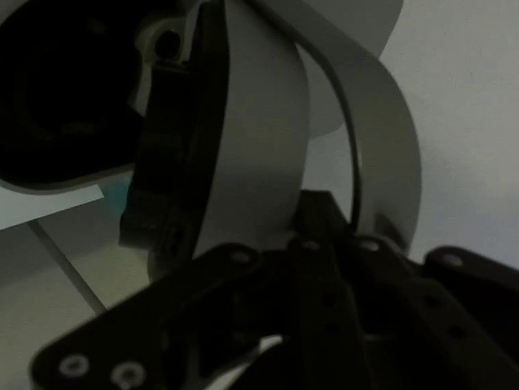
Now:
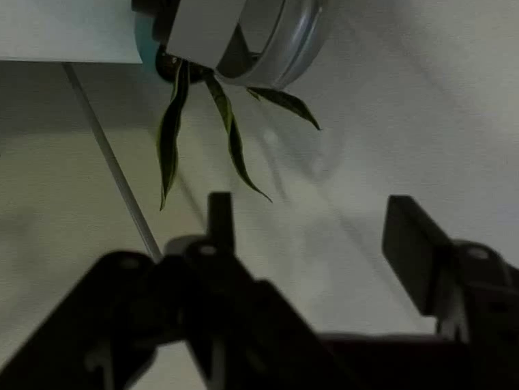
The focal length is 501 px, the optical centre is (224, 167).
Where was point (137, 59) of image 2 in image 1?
[104, 198]
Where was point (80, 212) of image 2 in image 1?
hidden
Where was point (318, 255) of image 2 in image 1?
hidden
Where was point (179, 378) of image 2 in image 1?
out of view
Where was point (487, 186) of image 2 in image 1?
[504, 242]
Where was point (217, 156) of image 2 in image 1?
hidden
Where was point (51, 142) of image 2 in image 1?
[26, 290]
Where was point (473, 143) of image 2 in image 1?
[476, 201]
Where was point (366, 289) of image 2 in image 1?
hidden
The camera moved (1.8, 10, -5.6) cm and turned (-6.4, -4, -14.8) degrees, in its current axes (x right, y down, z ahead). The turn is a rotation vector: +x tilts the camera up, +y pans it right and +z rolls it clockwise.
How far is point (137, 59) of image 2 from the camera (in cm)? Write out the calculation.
Match in image 1: (104, 198)
Lens distortion: small
With the camera's turn undone = (104, 198) rotated by (6.4, 4, 14.8) degrees = (143, 116)
Shift in y = 116 − 59 = 57 px
Pixels from centre = 116 − 167 = -51 px
Depth = (focal length × move down − pixels from centre × move ahead) / shift = (501 × 10 − (-51) × (-5.6)) / 57 = (5010 − 285.6) / 57 = 4724.4 / 57 = 82.9 cm
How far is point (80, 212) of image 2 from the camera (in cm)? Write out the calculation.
Match in image 1: hidden, so can't triangulate
Estimated depth ≈ 117.4 cm
